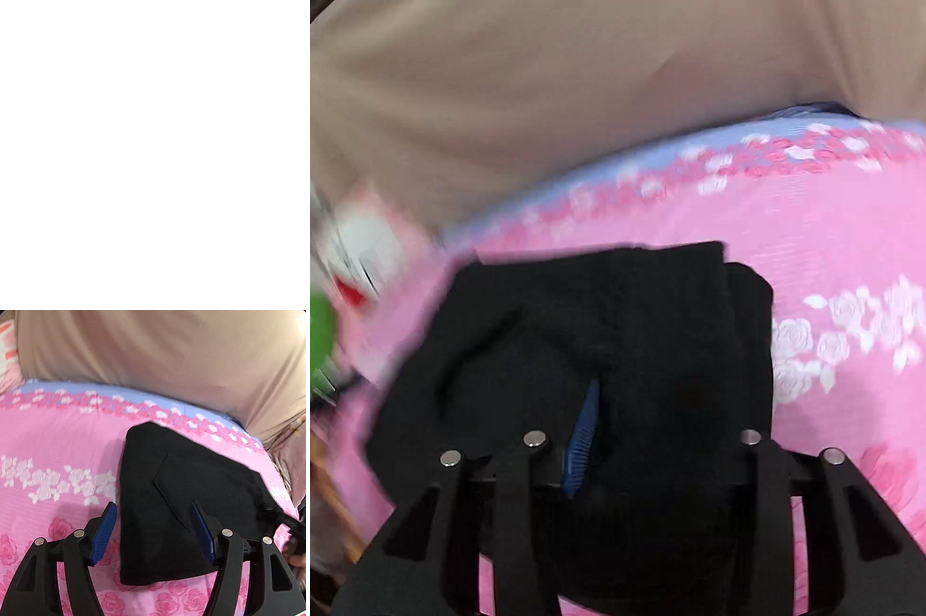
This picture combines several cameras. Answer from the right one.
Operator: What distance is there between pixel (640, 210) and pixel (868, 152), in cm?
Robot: 30.3 centimeters
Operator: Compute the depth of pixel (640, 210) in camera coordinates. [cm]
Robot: 32.1 centimeters
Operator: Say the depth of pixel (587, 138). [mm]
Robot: 419 millimeters
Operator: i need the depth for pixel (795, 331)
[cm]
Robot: 14.5 centimeters
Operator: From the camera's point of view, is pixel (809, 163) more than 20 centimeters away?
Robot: yes
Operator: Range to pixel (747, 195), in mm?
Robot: 254 millimeters
